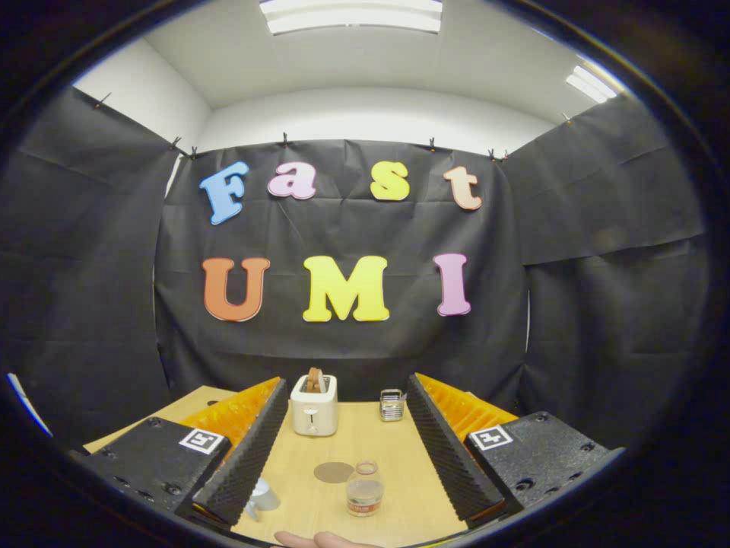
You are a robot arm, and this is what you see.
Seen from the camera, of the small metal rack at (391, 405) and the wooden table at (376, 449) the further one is the small metal rack.
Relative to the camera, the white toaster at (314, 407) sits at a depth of 57.1 centimeters.
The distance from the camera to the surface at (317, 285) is 100.4 centimeters.
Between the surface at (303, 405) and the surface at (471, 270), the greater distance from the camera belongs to the surface at (471, 270).
